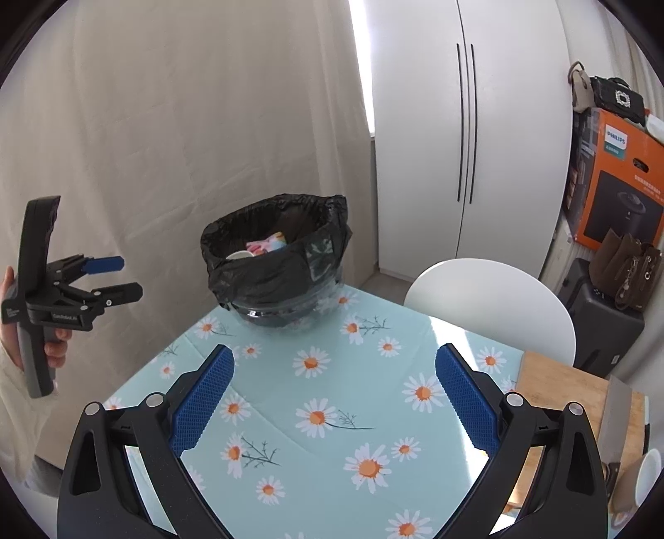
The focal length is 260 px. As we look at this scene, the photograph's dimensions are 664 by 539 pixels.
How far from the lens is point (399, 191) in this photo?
1.294m

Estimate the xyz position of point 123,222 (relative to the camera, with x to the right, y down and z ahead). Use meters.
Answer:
(-0.502, -0.130, 0.454)

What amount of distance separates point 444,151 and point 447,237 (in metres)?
0.461

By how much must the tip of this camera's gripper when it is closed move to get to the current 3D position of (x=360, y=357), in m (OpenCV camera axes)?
(0.045, 0.095, 0.265)

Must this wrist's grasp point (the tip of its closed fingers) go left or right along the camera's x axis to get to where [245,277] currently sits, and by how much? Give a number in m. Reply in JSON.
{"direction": "left", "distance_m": 0.118}

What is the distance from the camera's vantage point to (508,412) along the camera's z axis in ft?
0.190

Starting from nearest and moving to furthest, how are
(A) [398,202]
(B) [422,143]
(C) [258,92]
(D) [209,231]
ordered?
(D) [209,231], (C) [258,92], (B) [422,143], (A) [398,202]

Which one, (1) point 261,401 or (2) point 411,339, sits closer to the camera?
(1) point 261,401

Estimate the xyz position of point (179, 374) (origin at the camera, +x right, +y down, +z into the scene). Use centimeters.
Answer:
(-28.3, 18.5, 39.2)

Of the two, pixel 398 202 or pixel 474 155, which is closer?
pixel 474 155

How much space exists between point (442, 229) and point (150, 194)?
1292 millimetres

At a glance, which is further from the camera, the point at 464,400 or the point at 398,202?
the point at 398,202

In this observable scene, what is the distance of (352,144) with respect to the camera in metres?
1.077

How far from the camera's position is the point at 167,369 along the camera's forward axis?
39.8 cm

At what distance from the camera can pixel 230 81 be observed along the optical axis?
538 mm

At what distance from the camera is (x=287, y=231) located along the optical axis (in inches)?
21.23

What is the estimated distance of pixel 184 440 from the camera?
0.060m

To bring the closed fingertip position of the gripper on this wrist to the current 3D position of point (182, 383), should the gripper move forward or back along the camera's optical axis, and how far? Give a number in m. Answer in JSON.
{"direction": "back", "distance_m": 0.053}

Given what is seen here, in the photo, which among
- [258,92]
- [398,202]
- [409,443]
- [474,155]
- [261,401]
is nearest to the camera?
[409,443]

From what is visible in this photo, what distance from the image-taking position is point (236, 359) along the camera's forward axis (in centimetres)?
41.3

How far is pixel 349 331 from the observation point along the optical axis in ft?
1.452

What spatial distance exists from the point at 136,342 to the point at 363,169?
1.225 metres

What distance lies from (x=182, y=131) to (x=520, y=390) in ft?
2.925

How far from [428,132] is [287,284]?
1.089 metres

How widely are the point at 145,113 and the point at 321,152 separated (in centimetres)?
68.2

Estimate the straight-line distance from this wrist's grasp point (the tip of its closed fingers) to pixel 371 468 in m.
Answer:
0.243

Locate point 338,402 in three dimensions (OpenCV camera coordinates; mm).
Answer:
(11, 182, 336)
